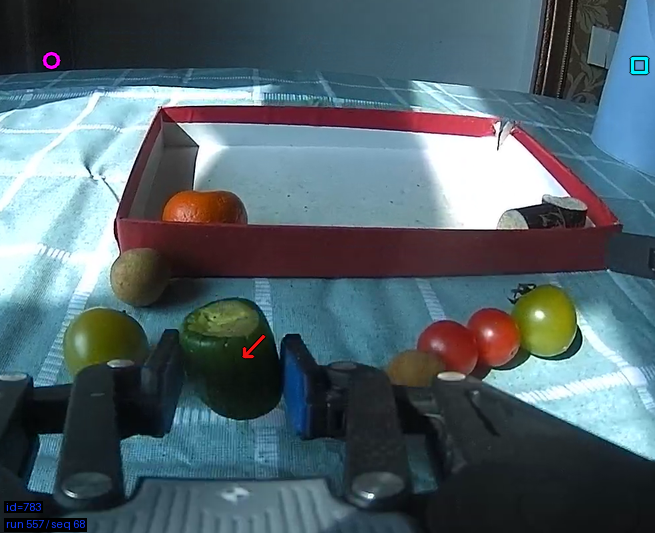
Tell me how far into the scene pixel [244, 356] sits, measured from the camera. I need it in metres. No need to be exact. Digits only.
0.13

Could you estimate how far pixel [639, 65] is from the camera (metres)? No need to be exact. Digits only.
0.47

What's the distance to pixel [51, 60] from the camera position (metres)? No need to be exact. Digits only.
1.10

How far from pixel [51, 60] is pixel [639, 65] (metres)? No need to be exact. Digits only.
1.33

